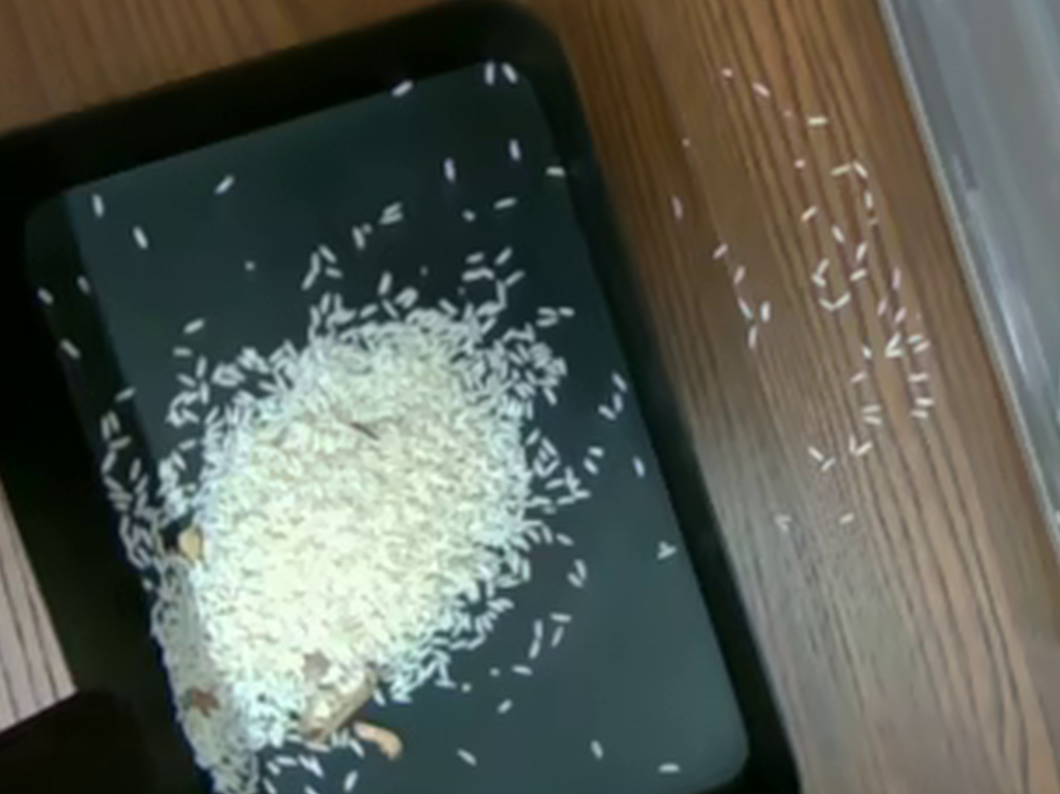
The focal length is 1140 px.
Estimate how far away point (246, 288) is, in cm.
35.3
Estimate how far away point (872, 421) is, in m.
0.380
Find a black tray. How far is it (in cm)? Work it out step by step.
Position in the image: (1, 211)
Edge pixels: (54, 615), (675, 409)
Apparent span = √((675 - 54)² + (615 - 409)²) = 654 px
True span ≈ 19.2 cm
Distance = focal length × true span / apparent span = 1140 × 19.2 / 654 = 33.5 cm
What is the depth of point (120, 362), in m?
0.350
